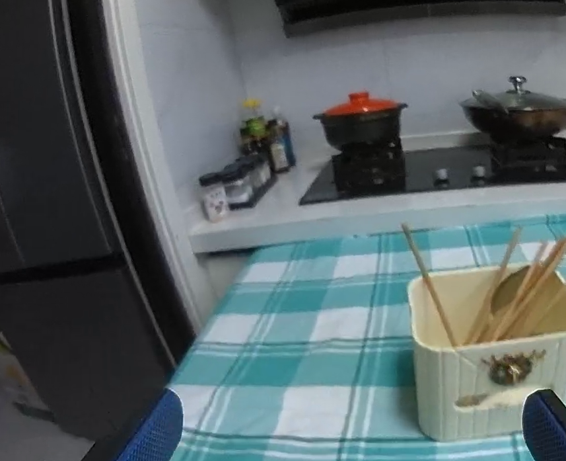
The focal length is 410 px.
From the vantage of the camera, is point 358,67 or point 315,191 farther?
point 358,67

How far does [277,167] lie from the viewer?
1.292 meters

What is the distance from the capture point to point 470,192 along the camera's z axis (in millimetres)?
795

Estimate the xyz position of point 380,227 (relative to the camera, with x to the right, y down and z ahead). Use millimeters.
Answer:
(196, -7, 808)

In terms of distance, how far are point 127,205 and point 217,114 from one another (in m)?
0.415

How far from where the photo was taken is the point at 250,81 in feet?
4.393

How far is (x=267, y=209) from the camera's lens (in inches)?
38.21

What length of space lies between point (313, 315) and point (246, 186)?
1.622ft

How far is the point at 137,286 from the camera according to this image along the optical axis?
0.957 m

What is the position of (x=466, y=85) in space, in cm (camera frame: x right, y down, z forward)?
(56.7, -48.1, 116.0)

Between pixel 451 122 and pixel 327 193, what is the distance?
0.575 metres

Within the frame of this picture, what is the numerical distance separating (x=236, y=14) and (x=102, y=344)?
3.701 ft

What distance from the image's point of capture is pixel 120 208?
0.876 metres

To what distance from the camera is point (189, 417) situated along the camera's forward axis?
46.1 cm

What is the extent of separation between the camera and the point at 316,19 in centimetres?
111.8

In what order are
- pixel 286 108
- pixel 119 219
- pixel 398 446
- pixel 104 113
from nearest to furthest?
pixel 398 446 < pixel 104 113 < pixel 119 219 < pixel 286 108

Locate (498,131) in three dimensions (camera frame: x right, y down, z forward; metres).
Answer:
(0.514, -0.254, 0.877)

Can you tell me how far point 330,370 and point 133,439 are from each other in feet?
1.416

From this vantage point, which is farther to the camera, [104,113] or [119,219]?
[119,219]

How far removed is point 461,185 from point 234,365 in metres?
0.616

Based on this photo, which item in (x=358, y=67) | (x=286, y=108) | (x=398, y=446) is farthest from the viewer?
(x=286, y=108)

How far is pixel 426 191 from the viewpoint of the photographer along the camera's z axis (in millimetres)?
852

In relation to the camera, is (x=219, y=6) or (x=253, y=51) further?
(x=253, y=51)
